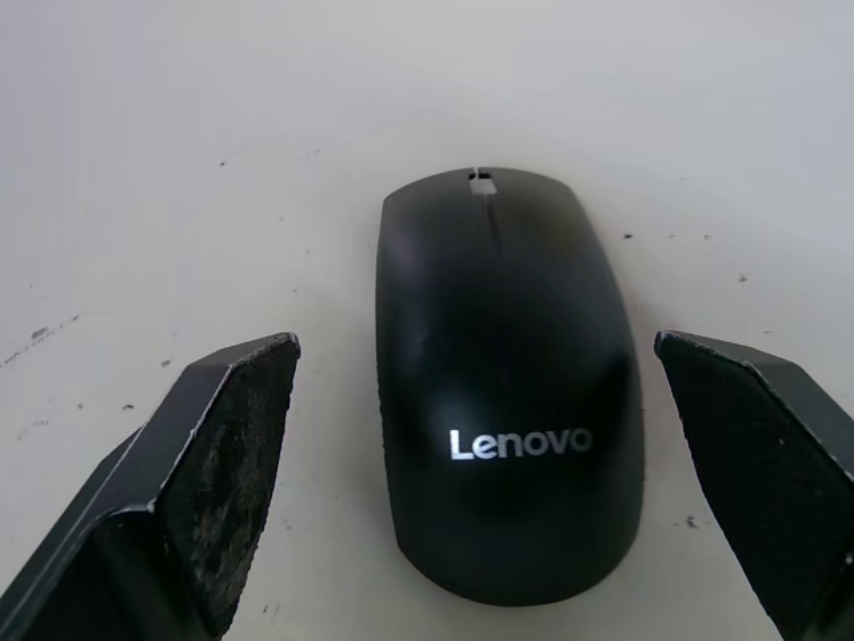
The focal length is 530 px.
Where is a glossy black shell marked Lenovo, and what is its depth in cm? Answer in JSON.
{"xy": [509, 370], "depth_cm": 9.8}
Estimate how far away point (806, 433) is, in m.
0.062
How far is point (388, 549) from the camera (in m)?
0.104
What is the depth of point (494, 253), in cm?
11.9
